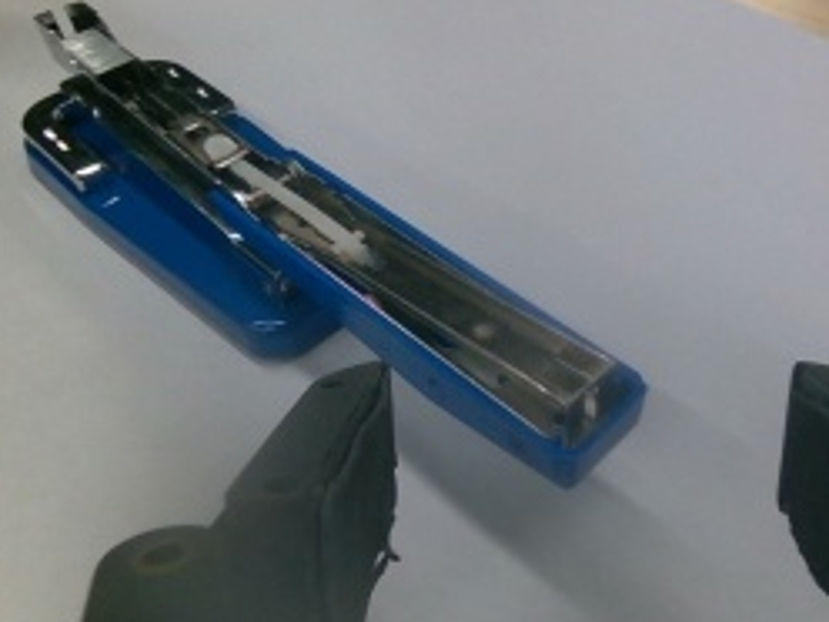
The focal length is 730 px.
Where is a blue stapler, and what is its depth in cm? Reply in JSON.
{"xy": [275, 249], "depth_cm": 16.8}
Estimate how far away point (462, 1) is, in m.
0.304
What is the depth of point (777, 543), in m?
0.154
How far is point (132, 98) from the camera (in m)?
0.201
